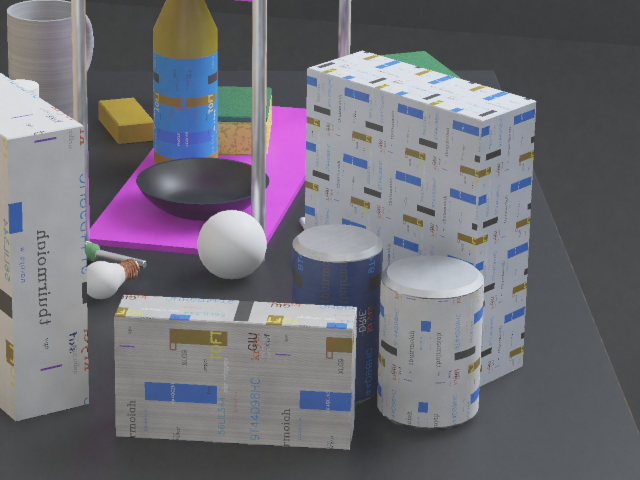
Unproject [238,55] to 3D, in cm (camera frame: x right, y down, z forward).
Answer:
(-15.9, -35.9, 488.6)

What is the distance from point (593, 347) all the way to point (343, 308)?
0.871 ft

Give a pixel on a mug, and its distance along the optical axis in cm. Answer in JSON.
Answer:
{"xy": [45, 49], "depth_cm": 238.4}

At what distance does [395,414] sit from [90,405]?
0.225m

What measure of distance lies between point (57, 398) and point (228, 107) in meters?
0.573

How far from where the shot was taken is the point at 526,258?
188.2 centimetres

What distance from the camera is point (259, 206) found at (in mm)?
2083

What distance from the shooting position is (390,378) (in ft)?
5.928

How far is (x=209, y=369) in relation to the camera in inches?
69.57

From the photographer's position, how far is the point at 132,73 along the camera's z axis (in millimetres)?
2567

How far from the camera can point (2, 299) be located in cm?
179.2

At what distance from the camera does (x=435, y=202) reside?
184.6 centimetres

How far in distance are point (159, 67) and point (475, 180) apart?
52.0 centimetres

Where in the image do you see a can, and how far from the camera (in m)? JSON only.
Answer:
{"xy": [430, 342], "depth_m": 1.781}

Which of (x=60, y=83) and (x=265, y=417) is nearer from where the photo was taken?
(x=265, y=417)

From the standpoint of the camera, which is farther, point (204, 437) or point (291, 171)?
point (291, 171)

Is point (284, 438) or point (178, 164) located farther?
point (178, 164)

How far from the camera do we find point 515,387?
6.177 feet

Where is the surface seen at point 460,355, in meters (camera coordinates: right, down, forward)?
(0.100, 0.082, 1.792)
